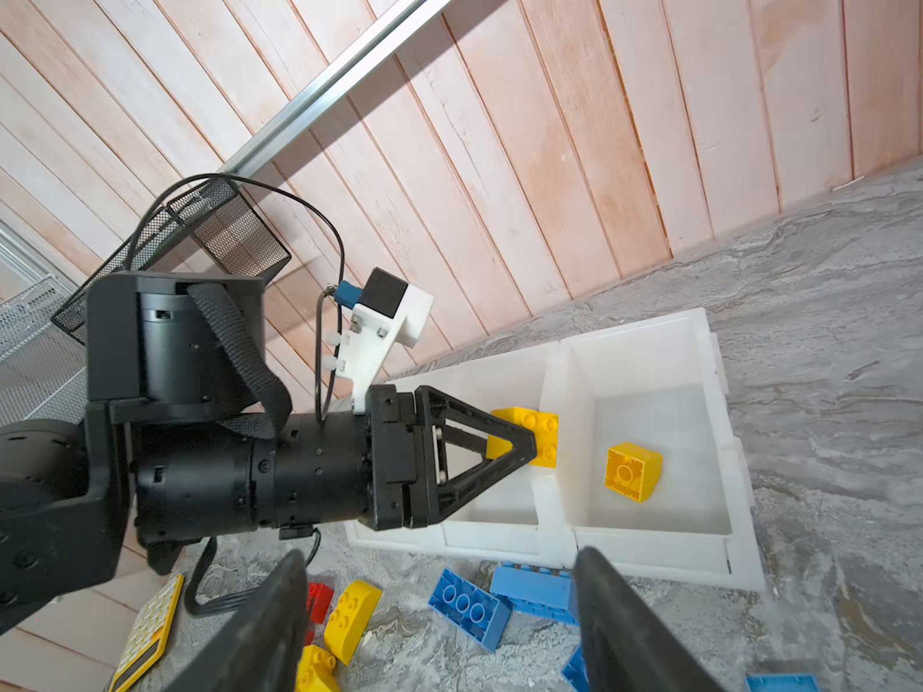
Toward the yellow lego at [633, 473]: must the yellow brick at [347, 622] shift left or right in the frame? right
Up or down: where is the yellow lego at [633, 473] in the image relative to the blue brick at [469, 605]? up
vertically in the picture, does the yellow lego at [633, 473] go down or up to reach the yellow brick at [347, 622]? down
